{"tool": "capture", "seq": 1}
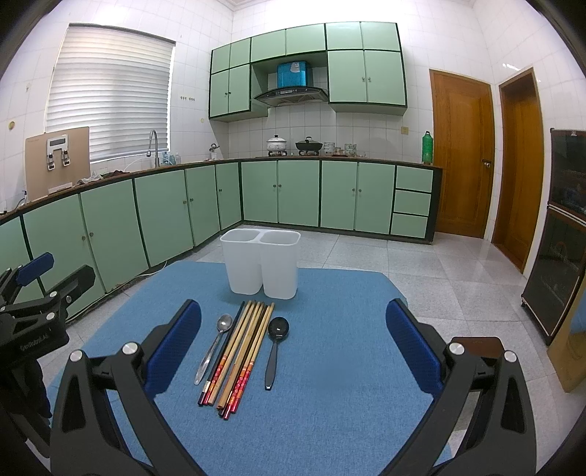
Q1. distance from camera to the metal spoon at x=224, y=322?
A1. Its depth is about 36.0cm.

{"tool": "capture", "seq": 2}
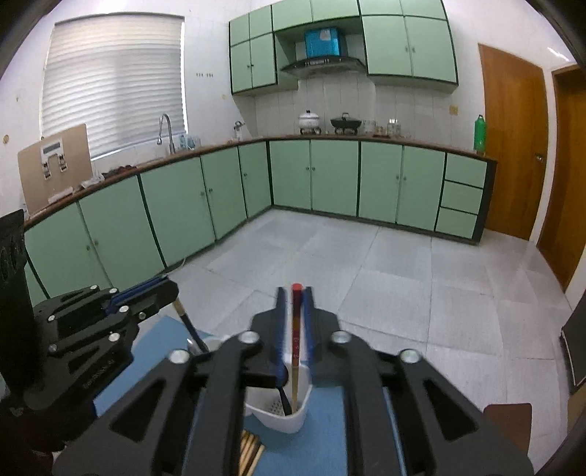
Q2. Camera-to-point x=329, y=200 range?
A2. Looks like 208.0cm.

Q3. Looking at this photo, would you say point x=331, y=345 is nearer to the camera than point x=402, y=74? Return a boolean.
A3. true

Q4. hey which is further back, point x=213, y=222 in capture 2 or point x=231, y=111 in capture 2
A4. Point x=231, y=111 in capture 2 is farther.

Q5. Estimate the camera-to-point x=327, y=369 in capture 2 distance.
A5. Its depth is about 6.7cm.

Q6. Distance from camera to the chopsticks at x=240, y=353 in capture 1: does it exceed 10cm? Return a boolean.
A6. true

